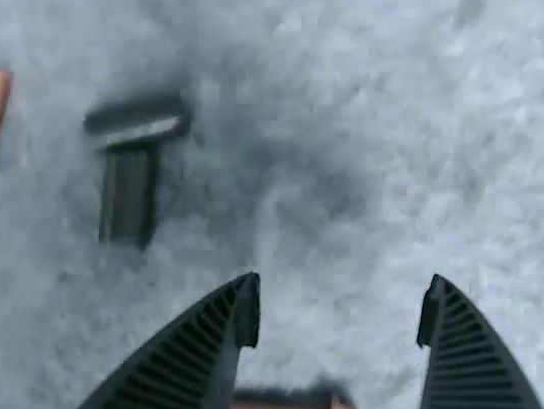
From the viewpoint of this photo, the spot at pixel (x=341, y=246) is 16.7 cm away.
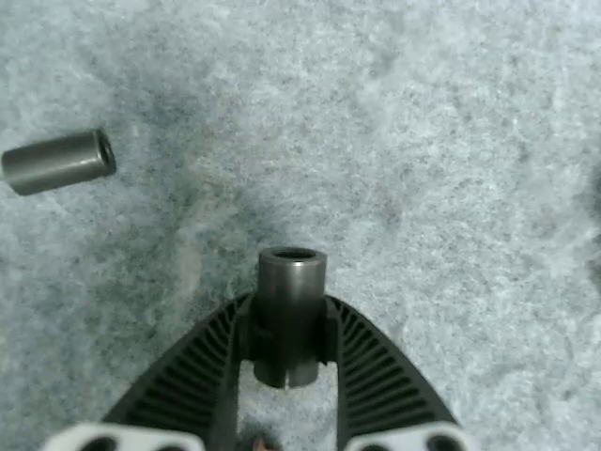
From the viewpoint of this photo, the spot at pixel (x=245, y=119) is 17.5 cm away.
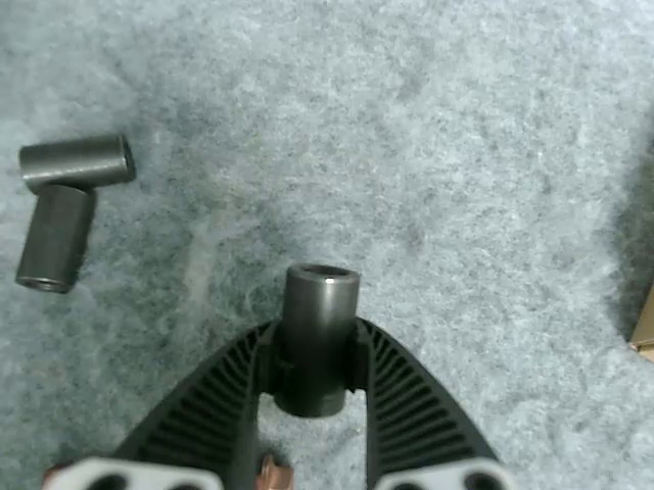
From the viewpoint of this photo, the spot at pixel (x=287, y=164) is 18.3 cm away.
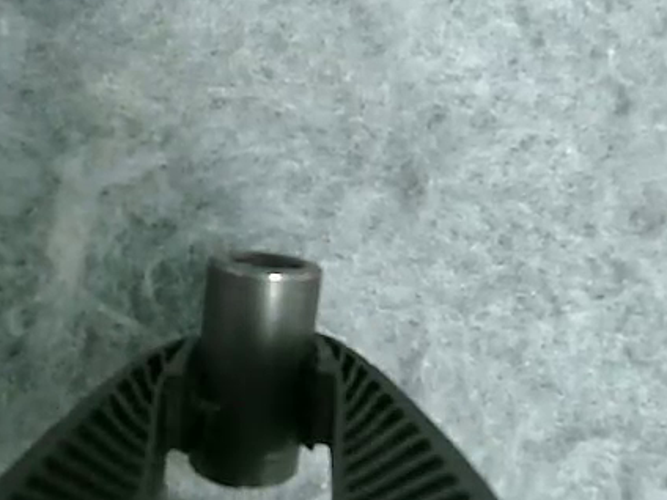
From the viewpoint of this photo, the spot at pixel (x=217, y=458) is 11.9 cm away.
